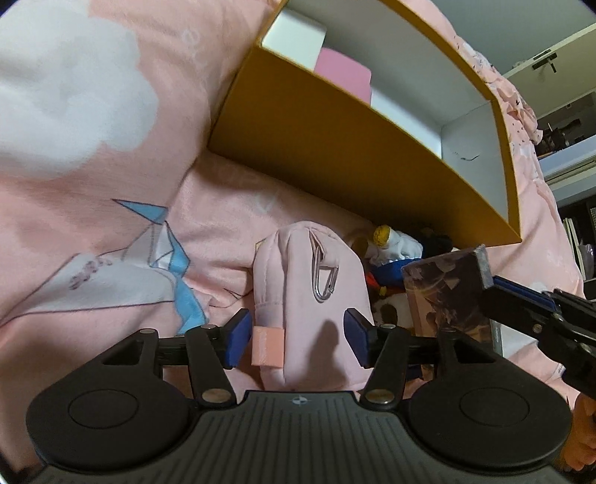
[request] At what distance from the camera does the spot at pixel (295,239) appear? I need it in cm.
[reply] 17.8 centimeters
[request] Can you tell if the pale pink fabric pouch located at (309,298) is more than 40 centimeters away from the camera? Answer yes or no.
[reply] no
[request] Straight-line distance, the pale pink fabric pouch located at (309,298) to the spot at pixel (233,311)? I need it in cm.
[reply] 4.7 centimeters
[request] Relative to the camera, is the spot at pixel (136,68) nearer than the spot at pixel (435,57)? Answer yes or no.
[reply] yes
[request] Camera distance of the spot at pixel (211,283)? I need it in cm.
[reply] 15.8 centimeters
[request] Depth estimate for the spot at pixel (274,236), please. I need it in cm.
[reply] 17.8 centimeters
